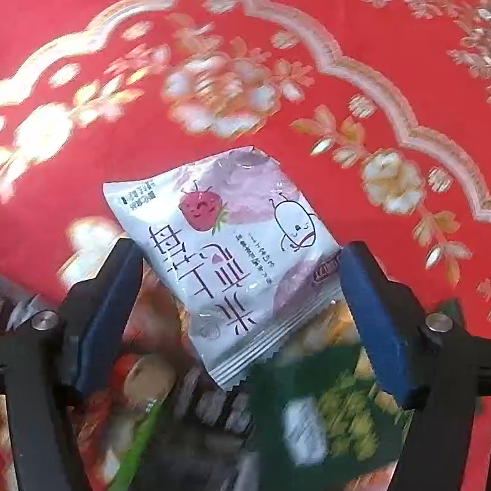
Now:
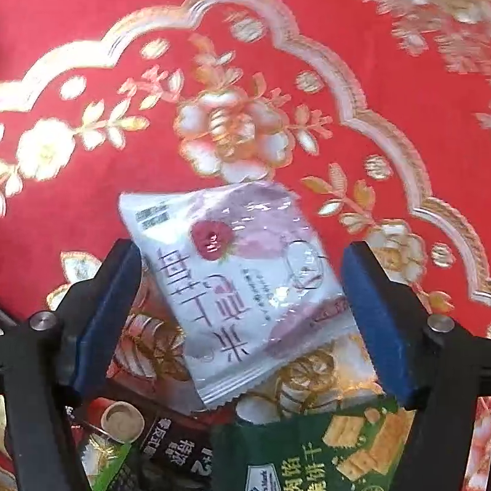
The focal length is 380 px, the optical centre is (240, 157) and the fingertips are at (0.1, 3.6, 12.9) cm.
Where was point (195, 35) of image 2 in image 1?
[172, 15]
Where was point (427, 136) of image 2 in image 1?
[404, 75]
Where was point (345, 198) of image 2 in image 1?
[335, 135]
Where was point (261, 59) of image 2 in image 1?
[237, 26]
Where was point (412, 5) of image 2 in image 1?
out of view
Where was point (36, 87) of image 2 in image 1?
[29, 80]
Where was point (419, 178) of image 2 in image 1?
[404, 112]
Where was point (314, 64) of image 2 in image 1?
[287, 24]
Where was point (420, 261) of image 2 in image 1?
[418, 186]
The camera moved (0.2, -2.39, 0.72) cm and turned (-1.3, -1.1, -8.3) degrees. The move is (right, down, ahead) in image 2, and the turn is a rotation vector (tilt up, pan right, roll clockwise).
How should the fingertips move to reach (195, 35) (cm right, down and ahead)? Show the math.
Match in image 1: (172, 15)
Lens distortion: too large to triangulate
Depth by eye ≈ 18.4 cm
Right of the camera ≈ -2.3 cm
Down from the camera ≈ -6.1 cm
Offset = (right, down, depth) - fingertips = (-2.3, -6.1, 18.4) - (0.1, 3.6, 12.9) = (-2.4, -9.7, 5.5) cm
Would the fingertips close on that exact spot? no
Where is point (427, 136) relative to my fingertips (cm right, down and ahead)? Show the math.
Match in image 1: (404, 75)
Lens distortion: too large to triangulate
Depth by eye ≈ 17.3 cm
Right of the camera ≈ 9.3 cm
Down from the camera ≈ -1.0 cm
Offset = (right, down, depth) - fingertips = (9.3, -1.0, 17.3) - (0.1, 3.6, 12.9) = (9.2, -4.6, 4.4) cm
Would the fingertips close on that exact spot? no
